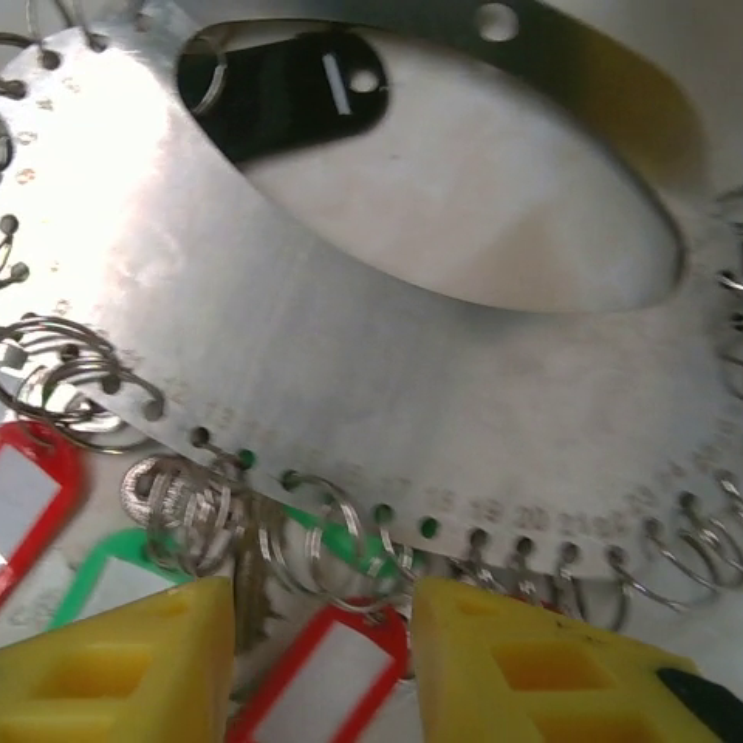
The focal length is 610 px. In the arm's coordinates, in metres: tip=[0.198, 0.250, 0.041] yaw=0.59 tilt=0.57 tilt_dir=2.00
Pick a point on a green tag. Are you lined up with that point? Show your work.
Green tag: at (115, 576)
Where the gripper would land: (307, 566)
Gap right in the image ≈ -0.039 m
Gap up in the image ≈ 0.000 m
Image right, in the arm's axes = (cos(yaw), sin(yaw)) = (cos(0.59), sin(0.59)) = (0.831, 0.556)
Image up, in the arm's axes = (-sin(yaw), cos(yaw)) = (-0.556, 0.831)
Move = gap right · image right + gap up · image up = -0.039 · (0.831, 0.556) + 0.000 · (-0.556, 0.831) = (-0.032, -0.022) m
Goal = tip + move = (0.198, 0.250) + (-0.032, -0.022) = (0.166, 0.228) m
Distance to move = √((-0.032)² + (-0.022)²) = 0.039 m
Lined up (within 0.02 m)? 0.039 ≥ 0.02, so no
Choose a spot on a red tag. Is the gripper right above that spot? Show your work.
Red tag: at (13, 496)
Where the gripper would land: (307, 566)
Gap right in the image ≈ -0.058 m
Gap up in the image ≈ 0.015 m
Image right, in the arm's axes = (cos(yaw), sin(yaw)) = (cos(0.59), sin(0.59)) = (0.831, 0.556)
Image up, in the arm's axes = (-sin(yaw), cos(yaw)) = (-0.556, 0.831)
Move = gap right · image right + gap up · image up = -0.058 · (0.831, 0.556) + 0.015 · (-0.556, 0.831) = (-0.057, -0.020) m
Goal = tip + move = (0.198, 0.250) + (-0.057, -0.020) = (0.141, 0.230) m
Distance to move = √((-0.057)² + (-0.020)²) = 0.060 m
Lined up (within 0.02 m)? 0.060 ≥ 0.02, so no
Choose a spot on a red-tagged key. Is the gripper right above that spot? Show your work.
Red-tagged key: at (342, 666)
Where the gripper would land: (307, 566)
Gap right in the image ≈ 0.007 m
Gap up in the image ≈ -0.020 m
Image right, in the arm's axes = (cos(yaw), sin(yaw)) = (cos(0.59), sin(0.59)) = (0.831, 0.556)
Image up, in the arm's axes = (-sin(yaw), cos(yaw)) = (-0.556, 0.831)
Move = gap right · image right + gap up · image up = 0.007 · (0.831, 0.556) + (-0.020) · (-0.556, 0.831) = (0.017, -0.013) m
Goal = tip + move = (0.198, 0.250) + (0.017, -0.013) = (0.215, 0.237) m
Distance to move = √(0.017² + (-0.013)²) = 0.021 m
Lined up (within 0.02 m)? 0.021 ≥ 0.02, so no
